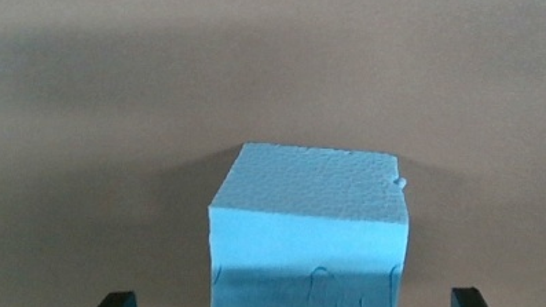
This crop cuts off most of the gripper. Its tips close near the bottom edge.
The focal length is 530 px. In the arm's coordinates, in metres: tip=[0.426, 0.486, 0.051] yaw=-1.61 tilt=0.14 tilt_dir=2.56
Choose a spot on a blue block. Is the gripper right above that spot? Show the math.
Blue block: at (306, 249)
Going straight down, the gripper lands at: (295, 300)
Gap right in the image: about 0.005 m
Gap up in the image: about 0.023 m
Image right, in the arm's axes = (cos(yaw), sin(yaw)) = (cos(-1.61), sin(-1.61)) = (-0.039, -0.999)
Image up, in the arm's axes = (-sin(yaw), cos(yaw)) = (0.999, -0.039)
Move = gap right * image right + gap up * image up = 0.005 * (-0.039, -0.999) + 0.023 * (0.999, -0.039) = (0.023, -0.006) m
Goal = tip + move = (0.426, 0.486) + (0.023, -0.006) = (0.449, 0.480) m
Distance to move = sqrt(0.023^2 + (-0.006)^2) = 0.024 m
Lined up (within 0.02 m)? 0.024 >= 0.02, so no
